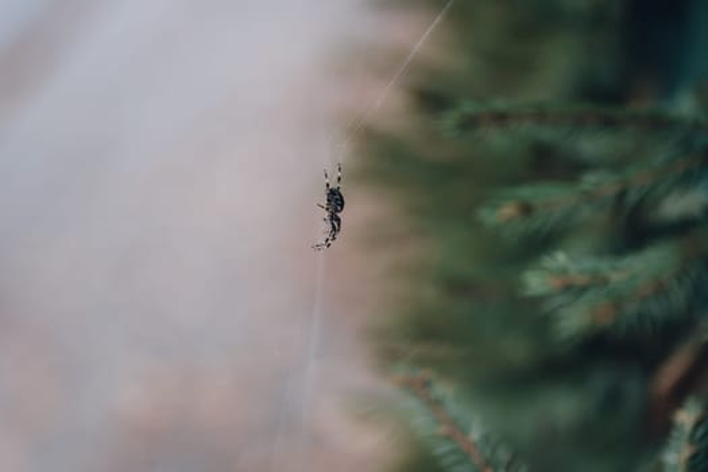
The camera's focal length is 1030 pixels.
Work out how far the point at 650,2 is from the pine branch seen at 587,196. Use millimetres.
165 millimeters.
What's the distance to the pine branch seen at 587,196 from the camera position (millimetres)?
342 millimeters.
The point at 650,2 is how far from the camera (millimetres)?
467 millimeters.
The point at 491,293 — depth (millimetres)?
489 millimeters.
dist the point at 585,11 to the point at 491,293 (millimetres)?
137 millimeters.
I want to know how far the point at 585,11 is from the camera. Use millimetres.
465 millimeters.
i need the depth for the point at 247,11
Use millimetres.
429 millimeters.
